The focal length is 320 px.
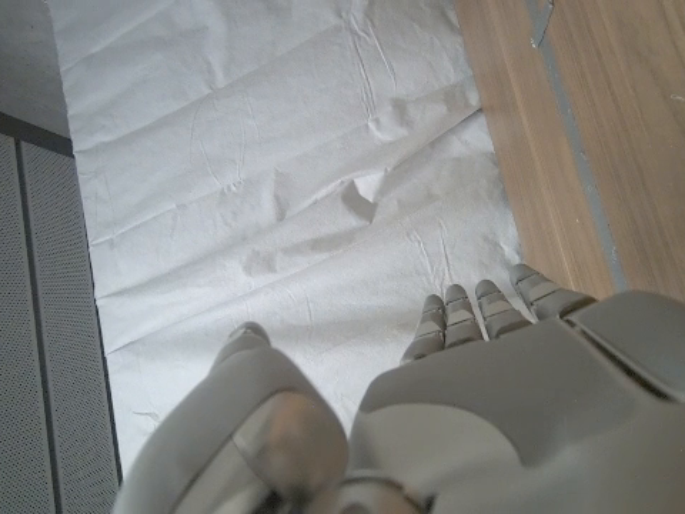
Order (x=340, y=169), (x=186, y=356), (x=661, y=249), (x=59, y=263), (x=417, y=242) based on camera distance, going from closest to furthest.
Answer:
(x=661, y=249) → (x=417, y=242) → (x=340, y=169) → (x=186, y=356) → (x=59, y=263)

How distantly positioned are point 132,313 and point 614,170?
0.806 metres

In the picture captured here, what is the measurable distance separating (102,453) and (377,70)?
5.163 feet

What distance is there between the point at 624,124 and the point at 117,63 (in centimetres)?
96.9

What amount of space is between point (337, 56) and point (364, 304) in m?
0.426

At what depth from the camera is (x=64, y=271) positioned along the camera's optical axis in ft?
4.519

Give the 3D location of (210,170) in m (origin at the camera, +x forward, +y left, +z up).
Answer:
(0.692, 0.260, 0.158)

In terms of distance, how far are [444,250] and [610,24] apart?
386 millimetres

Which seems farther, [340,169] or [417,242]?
[340,169]

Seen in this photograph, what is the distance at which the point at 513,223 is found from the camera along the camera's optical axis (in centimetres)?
50.5

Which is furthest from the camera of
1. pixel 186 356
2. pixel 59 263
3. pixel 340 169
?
pixel 59 263

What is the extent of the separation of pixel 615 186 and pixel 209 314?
2.117 ft

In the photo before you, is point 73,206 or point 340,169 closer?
point 340,169

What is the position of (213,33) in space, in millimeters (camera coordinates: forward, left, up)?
(724, 261, 425)

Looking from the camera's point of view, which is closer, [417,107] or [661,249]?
[661,249]

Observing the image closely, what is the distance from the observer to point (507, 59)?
34.9 cm

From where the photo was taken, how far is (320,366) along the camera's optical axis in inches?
21.61

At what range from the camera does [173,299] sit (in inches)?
26.20

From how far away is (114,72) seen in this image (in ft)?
2.640

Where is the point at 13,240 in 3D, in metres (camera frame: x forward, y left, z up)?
(1.273, 1.121, 0.046)

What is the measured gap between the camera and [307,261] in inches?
23.01

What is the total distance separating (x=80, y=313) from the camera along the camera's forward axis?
138.3 centimetres

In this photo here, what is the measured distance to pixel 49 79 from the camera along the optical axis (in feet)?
4.106
